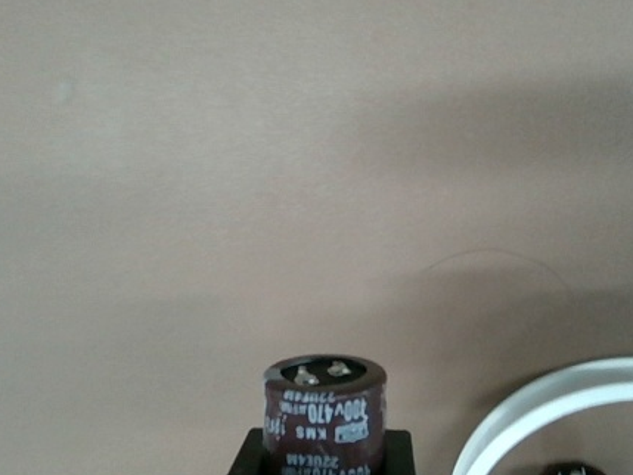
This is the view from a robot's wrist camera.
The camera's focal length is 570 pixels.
Measured from the camera, the point at (312, 143) is 0.243 meters away.
Judging by eye, the point at (241, 273) is 0.260 meters from the camera.
The point at (443, 117) sits 0.231 meters from the camera.
